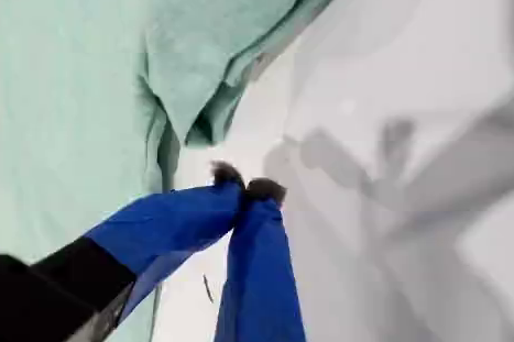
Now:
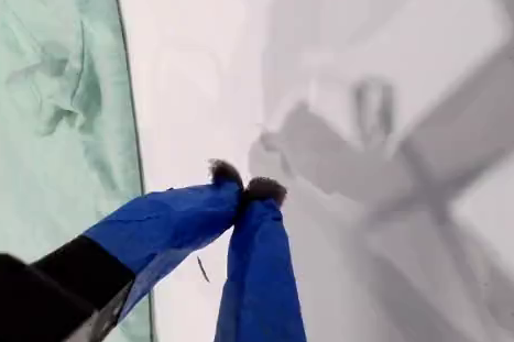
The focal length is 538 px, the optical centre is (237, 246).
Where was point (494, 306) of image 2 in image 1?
out of view
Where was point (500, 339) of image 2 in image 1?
out of view
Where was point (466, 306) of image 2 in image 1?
out of view
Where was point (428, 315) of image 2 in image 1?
out of view
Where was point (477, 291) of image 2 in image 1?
out of view
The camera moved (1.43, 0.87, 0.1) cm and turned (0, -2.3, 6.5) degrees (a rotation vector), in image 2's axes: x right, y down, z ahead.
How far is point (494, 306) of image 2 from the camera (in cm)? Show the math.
In image 1: out of view, so can't triangulate
Depth: about 14.3 cm
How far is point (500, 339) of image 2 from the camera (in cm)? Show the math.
In image 1: out of view, so can't triangulate
Depth: about 14.5 cm
